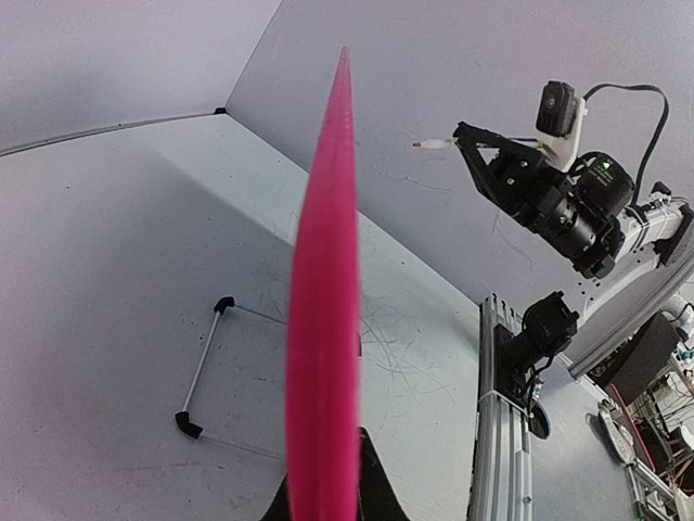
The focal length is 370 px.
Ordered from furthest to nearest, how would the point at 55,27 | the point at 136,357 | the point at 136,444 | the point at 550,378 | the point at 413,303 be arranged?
the point at 550,378 → the point at 413,303 → the point at 55,27 → the point at 136,357 → the point at 136,444

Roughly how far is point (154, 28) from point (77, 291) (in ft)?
1.424

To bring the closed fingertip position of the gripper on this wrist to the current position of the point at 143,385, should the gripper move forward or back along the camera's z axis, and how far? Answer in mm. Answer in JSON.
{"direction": "forward", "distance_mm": 172}

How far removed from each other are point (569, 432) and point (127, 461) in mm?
732

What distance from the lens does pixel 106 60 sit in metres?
0.425

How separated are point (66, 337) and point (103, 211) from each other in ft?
0.584

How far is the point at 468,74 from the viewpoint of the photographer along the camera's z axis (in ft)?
2.015

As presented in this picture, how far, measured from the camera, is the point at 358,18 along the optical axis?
25.29 inches

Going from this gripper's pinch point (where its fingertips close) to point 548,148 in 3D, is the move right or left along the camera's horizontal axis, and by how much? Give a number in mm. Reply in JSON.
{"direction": "right", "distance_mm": 207}

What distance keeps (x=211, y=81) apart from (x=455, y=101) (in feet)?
1.641

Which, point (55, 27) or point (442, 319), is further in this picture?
point (442, 319)

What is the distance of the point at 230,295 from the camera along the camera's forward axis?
398 millimetres

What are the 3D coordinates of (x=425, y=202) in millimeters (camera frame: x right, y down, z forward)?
(180, -105, 738)

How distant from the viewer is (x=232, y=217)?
50.7cm

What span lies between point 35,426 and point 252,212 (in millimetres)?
416

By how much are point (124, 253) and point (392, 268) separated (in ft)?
1.454

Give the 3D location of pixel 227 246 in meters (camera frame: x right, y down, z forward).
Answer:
(-0.140, -0.009, 0.455)

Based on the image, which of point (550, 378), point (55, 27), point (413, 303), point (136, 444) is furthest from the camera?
point (550, 378)

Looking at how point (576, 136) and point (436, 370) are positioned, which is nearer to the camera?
point (576, 136)

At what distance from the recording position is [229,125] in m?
0.729

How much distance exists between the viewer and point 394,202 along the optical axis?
2.499ft

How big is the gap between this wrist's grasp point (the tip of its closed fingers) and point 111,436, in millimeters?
227

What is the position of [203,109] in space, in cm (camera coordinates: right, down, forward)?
(-29.6, -31.8, 73.5)

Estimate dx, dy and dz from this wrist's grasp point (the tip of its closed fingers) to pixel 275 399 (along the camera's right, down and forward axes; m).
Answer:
(-0.059, 0.087, 0.238)

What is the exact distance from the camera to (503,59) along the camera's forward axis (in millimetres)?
579

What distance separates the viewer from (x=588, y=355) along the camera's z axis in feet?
2.426
